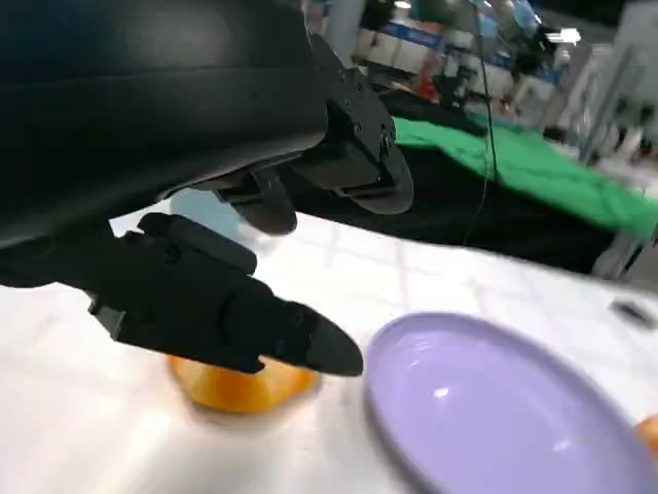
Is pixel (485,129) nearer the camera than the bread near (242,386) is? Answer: No
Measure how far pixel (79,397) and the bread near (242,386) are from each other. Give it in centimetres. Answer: 9.1 centimetres
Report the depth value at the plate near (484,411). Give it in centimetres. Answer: 29.4 centimetres
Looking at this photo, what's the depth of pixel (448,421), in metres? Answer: 0.277 metres
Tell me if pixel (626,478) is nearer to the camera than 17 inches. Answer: Yes
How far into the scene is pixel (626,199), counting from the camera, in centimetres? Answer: 69.0 centimetres
